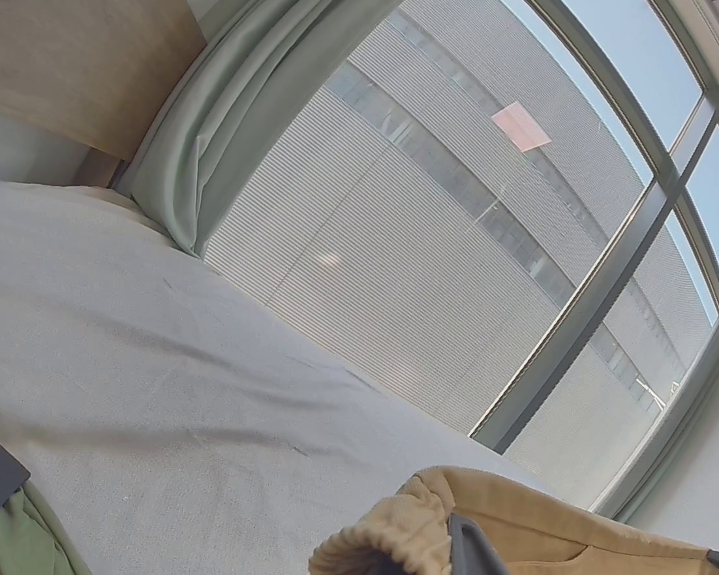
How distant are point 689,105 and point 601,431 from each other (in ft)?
6.560

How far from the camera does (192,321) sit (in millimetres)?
548

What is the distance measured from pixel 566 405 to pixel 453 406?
0.550 metres

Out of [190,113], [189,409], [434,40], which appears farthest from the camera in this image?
[434,40]

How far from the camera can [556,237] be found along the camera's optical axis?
127.0cm

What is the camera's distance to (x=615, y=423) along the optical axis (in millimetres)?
1335

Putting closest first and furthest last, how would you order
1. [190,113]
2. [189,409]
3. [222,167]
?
[189,409] → [190,113] → [222,167]

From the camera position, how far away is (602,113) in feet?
4.048

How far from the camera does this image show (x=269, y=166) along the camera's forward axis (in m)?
1.086

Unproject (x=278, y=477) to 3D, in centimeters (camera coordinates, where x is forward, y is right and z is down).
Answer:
(33.1, -9.5, 19.9)

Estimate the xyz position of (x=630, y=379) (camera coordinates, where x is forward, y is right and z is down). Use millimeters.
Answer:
(1322, 1367, 434)

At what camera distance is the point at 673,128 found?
4.217 feet

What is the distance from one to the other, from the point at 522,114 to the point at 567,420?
53.48 inches

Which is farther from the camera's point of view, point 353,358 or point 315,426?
point 353,358

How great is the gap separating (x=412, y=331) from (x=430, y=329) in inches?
2.85

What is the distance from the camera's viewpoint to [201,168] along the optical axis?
867 mm

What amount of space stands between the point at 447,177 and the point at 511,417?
0.980 metres

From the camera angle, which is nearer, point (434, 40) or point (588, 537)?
point (588, 537)

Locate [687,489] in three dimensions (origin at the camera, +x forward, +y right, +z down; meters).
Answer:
(1.039, 1.707, 1.029)

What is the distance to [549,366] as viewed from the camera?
47.75 inches

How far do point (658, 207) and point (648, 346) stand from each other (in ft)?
2.370

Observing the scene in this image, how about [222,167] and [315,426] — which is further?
[222,167]

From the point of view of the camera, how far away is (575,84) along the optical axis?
1202 mm
